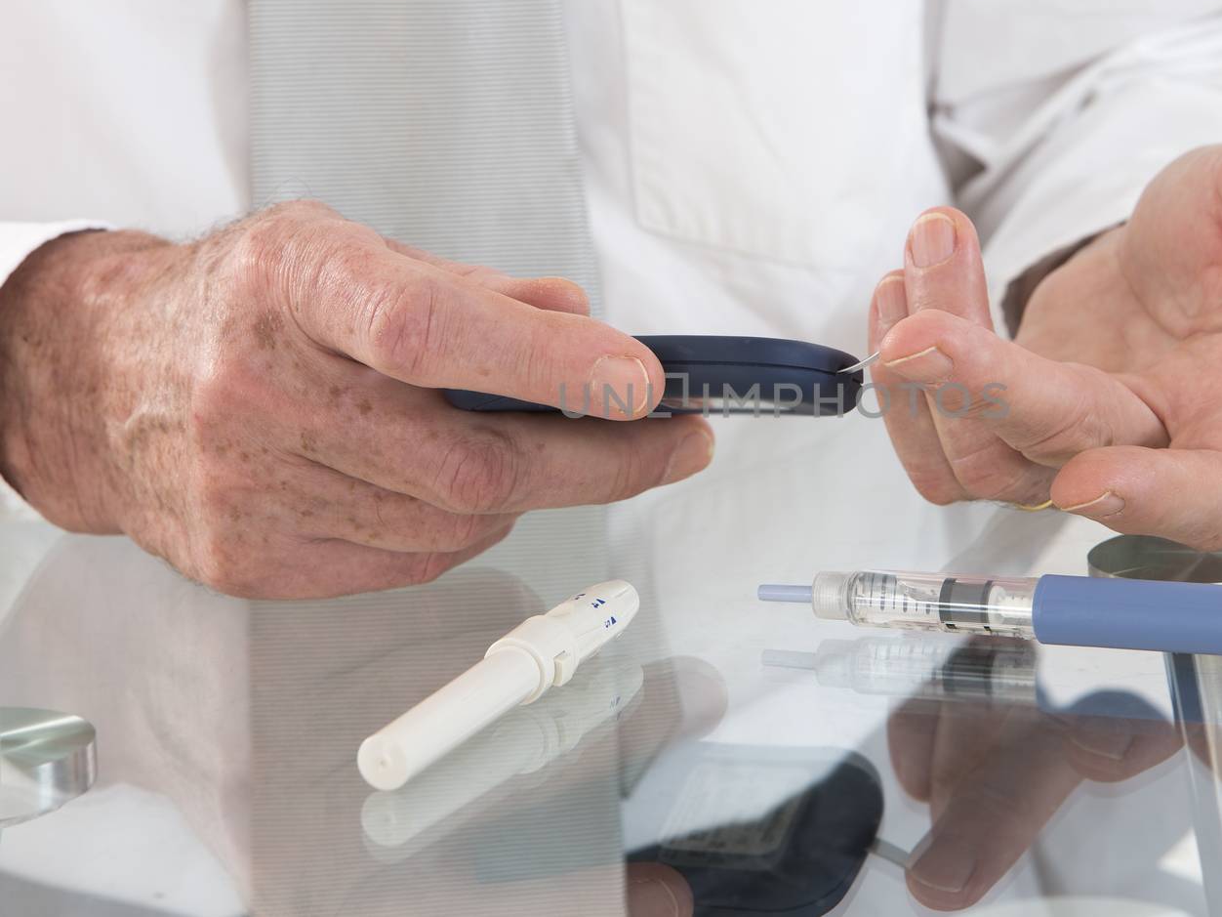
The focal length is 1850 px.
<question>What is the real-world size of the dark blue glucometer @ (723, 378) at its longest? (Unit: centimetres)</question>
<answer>10 centimetres</answer>
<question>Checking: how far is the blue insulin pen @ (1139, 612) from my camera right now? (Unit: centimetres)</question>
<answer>40 centimetres</answer>
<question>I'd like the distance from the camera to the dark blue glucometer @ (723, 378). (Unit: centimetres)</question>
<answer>44 centimetres</answer>
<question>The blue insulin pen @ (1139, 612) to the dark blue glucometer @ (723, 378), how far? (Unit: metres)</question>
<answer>0.11 metres</answer>
